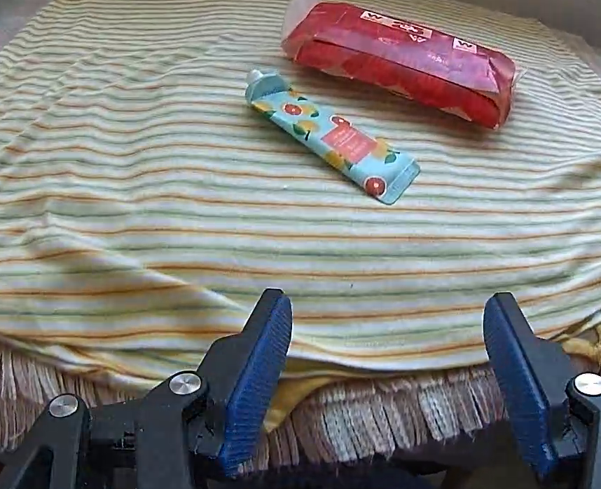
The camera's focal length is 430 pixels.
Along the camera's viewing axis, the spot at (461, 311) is 18 cm out.
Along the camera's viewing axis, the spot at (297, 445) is 15 cm out.
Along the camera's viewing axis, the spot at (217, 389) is 9 cm out.
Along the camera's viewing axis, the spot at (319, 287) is 17 cm out.
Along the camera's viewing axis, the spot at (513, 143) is 25 cm out.
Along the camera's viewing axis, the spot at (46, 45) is 26 cm out.
